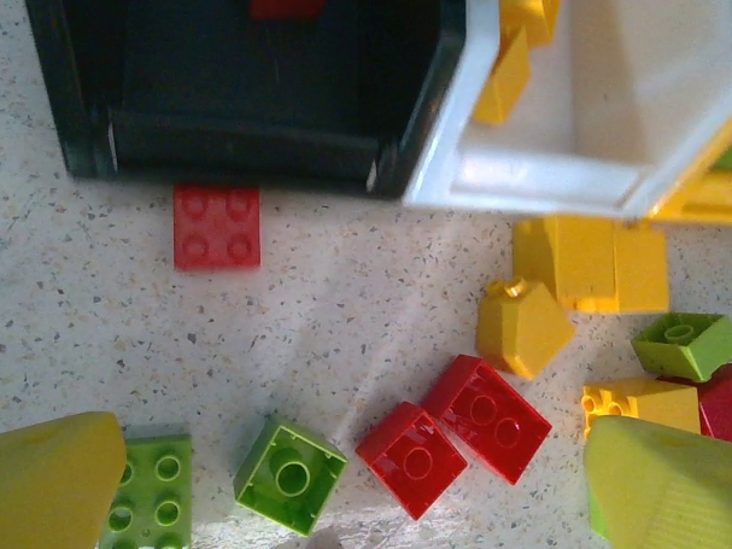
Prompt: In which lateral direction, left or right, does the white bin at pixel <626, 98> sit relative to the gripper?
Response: right

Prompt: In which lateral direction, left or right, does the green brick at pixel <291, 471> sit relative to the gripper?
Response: left

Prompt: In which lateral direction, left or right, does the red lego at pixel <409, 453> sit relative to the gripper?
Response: right

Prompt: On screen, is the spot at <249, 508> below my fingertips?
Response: yes

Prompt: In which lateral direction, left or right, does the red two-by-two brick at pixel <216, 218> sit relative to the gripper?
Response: left

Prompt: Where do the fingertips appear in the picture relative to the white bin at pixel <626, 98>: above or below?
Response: below

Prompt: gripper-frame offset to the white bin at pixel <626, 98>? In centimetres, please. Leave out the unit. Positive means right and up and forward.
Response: [12.0, 4.6, 15.1]

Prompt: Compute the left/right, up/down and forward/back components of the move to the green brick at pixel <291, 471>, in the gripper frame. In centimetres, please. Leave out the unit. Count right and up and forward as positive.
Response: [-2.3, -8.0, 5.7]

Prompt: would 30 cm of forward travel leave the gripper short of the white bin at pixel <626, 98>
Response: no

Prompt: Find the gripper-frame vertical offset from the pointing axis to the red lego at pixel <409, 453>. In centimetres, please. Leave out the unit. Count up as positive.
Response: -8.0

